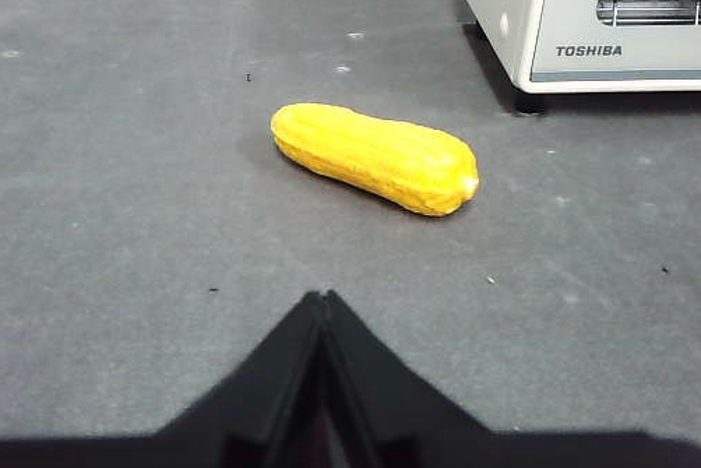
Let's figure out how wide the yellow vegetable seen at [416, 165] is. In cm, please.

4.0 centimetres.

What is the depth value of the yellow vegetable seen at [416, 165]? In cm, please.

32.8 centimetres.

